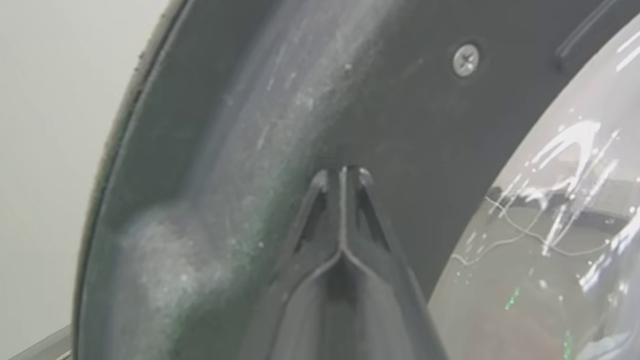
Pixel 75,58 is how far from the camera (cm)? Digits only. 62.1
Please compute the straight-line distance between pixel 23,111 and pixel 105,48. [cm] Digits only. 13.2
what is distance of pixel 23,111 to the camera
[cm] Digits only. 61.7
